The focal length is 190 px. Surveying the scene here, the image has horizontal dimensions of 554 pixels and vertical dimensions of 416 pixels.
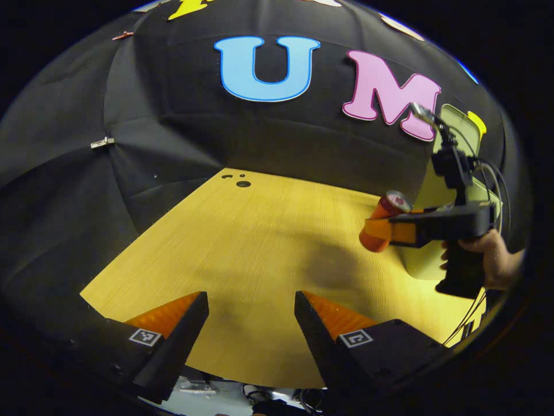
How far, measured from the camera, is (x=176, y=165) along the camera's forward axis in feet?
2.290

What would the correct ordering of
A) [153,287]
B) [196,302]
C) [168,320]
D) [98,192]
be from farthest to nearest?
[98,192], [153,287], [196,302], [168,320]

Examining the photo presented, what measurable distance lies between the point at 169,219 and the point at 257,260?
10.75 inches

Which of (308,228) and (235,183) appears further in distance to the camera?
(235,183)

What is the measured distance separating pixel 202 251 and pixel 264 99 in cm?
54.7

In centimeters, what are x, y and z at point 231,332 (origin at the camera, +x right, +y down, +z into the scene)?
(-6.0, 21.4, 21.4)

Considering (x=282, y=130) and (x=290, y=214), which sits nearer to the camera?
(x=290, y=214)

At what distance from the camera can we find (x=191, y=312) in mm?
101

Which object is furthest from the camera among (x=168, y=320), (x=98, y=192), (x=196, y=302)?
(x=98, y=192)

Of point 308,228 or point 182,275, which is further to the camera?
point 308,228

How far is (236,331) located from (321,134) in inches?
25.35

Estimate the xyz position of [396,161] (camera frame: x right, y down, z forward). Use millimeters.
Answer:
(447, -191, 556)

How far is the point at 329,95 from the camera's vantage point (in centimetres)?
46.8

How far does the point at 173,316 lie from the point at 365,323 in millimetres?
130

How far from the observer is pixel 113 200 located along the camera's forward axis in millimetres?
544

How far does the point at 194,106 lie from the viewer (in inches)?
21.50

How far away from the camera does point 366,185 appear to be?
0.672 meters

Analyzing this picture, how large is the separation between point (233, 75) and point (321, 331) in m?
0.709

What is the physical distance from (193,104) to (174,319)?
0.739 meters

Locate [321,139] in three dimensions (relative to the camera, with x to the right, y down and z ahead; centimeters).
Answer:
(15.9, -26.5, 58.6)

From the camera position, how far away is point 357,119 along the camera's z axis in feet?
1.646

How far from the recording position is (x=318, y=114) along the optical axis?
523 millimetres

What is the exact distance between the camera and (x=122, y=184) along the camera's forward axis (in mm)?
567
